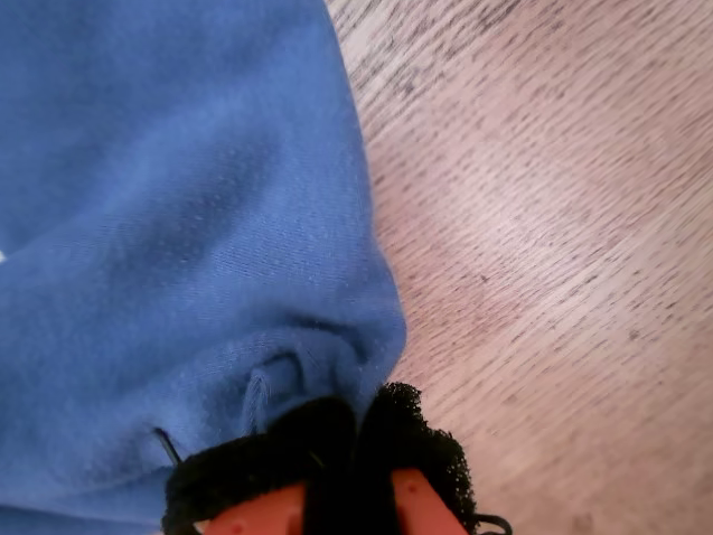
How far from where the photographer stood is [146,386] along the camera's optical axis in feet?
0.412

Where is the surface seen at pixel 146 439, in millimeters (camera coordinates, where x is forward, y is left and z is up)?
(129, 74, -60)

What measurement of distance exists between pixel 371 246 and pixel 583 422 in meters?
0.090

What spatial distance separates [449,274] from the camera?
0.126 m

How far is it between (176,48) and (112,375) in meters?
0.109

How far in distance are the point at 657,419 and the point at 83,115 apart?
207 mm

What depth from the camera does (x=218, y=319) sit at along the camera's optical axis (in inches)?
4.85

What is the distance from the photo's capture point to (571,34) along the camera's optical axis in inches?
4.51

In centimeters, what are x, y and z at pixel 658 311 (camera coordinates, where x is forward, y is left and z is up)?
(12.4, -9.2, -1.4)

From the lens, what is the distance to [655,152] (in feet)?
0.387

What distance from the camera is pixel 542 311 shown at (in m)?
0.126

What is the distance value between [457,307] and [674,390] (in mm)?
72

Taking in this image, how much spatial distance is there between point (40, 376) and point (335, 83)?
0.140 metres

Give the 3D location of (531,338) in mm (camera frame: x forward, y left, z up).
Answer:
(127, -55, -23)

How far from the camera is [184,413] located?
0.126 m

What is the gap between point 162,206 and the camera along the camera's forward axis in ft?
0.374

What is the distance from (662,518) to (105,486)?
0.193 m

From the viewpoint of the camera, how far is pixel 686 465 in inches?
5.10
